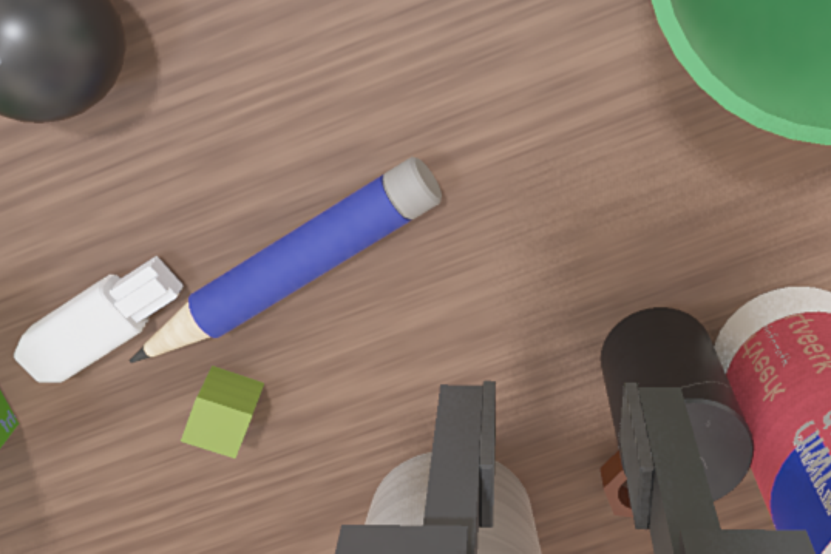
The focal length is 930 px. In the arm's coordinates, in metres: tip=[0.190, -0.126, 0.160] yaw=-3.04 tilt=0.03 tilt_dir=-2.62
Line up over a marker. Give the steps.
Marker: at (300, 256)
Going straight down, the gripper lands at: (531, 195)
Error right in the image ≈ -0.064 m
Error up in the image ≈ -0.012 m
Image right, in the arm's axes = (cos(yaw), sin(yaw)) = (cos(-3.04), sin(-3.04)) = (-0.995, -0.101)
Image up, in the arm's axes = (-sin(yaw), cos(yaw)) = (0.101, -0.995)
Move = error right × image right + error up × image up = -0.064 × (-0.995, -0.101) + (-0.012) × (0.101, -0.995) = (0.062, 0.018) m
New position = tip + move = (0.190, -0.126) + (0.062, 0.018) = (0.252, -0.108) m
Distance to move = √(0.062² + 0.018²) = 0.065 m
Lined up before moving (within 0.02 m)? 0.065 ≥ 0.02, so no
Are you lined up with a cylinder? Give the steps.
Cylinder: at (691, 366)
Going straight down, the gripper lands at: (531, 195)
Error right in the image ≈ 0.042 m
Error up in the image ≈ -0.035 m
Image right, in the arm's axes = (cos(yaw), sin(yaw)) = (cos(-3.04), sin(-3.04)) = (-0.995, -0.101)
Image up, in the arm's axes = (-sin(yaw), cos(yaw)) = (0.101, -0.995)
Move = error right × image right + error up × image up = 0.042 × (-0.995, -0.101) + (-0.035) × (0.101, -0.995) = (-0.045, 0.031) m
New position = tip + move = (0.190, -0.126) + (-0.045, 0.031) = (0.145, -0.095) m
Distance to move = √((-0.045)² + 0.031²) = 0.055 m
Lined up (within 0.02 m)? 0.055 ≥ 0.02, so no
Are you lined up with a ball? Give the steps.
Ball: at (33, 39)
Going straight down, the gripper lands at: (531, 195)
Error right in the image ≈ -0.114 m
Error up in the image ≈ 0.054 m
Image right, in the arm's axes = (cos(yaw), sin(yaw)) = (cos(-3.04), sin(-3.04)) = (-0.995, -0.101)
Image up, in the arm's axes = (-sin(yaw), cos(yaw)) = (0.101, -0.995)
Move = error right × image right + error up × image up = -0.114 × (-0.995, -0.101) + 0.054 × (0.101, -0.995) = (0.119, -0.042) m
New position = tip + move = (0.190, -0.126) + (0.119, -0.042) = (0.309, -0.168) m
Distance to move = √(0.119² + (-0.042)²) = 0.126 m
Lined up (within 0.02 m)? 0.126 ≥ 0.02, so no
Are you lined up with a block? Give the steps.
Block: at (223, 412)
Going straight down, the gripper lands at: (531, 195)
Error right in the image ≈ -0.090 m
Error up in the image ≈ -0.060 m
Image right, in the arm's axes = (cos(yaw), sin(yaw)) = (cos(-3.04), sin(-3.04)) = (-0.995, -0.101)
Image up, in the arm's axes = (-sin(yaw), cos(yaw)) = (0.101, -0.995)
Move = error right × image right + error up × image up = -0.090 × (-0.995, -0.101) + (-0.060) × (0.101, -0.995) = (0.083, 0.069) m
New position = tip + move = (0.190, -0.126) + (0.083, 0.069) = (0.273, -0.057) m
Distance to move = √(0.083² + 0.069²) = 0.108 m
Lined up (within 0.02 m)? 0.108 ≥ 0.02, so no
